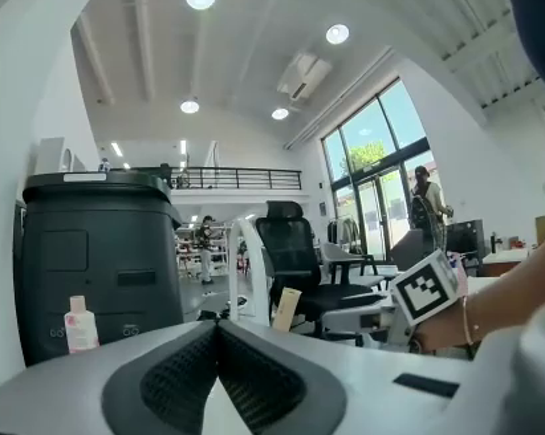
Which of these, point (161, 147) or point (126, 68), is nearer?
point (126, 68)

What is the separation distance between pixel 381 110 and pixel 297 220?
4.945 m

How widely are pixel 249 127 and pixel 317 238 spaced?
421.9 centimetres

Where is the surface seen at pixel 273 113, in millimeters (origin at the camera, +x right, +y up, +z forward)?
(145, 3026, 5617)

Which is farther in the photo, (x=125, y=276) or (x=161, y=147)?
(x=161, y=147)

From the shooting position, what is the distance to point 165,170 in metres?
5.203

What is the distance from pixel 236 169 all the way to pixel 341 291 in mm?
5501

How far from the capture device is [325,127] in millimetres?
5932

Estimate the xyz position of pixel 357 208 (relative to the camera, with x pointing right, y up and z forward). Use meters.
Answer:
(2.374, 0.244, 5.700)

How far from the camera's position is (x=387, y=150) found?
484.7 cm

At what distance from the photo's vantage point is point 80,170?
1484 mm

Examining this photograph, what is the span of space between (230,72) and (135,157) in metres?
3.771

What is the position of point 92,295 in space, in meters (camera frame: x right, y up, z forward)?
(-0.482, -0.219, 0.381)

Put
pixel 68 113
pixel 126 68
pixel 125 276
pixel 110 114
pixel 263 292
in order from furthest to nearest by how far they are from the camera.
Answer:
pixel 110 114 → pixel 126 68 → pixel 68 113 → pixel 125 276 → pixel 263 292

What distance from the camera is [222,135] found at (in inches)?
237.58

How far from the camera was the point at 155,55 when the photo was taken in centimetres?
371.0

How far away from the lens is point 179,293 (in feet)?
1.934

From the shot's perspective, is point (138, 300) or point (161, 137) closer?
point (138, 300)

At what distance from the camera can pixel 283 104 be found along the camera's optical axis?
6.164 metres

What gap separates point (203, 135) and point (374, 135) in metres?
4.857

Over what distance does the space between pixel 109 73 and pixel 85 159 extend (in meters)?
4.117

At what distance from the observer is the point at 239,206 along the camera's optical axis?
6062mm

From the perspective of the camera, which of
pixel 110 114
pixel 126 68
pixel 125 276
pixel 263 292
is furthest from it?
pixel 110 114
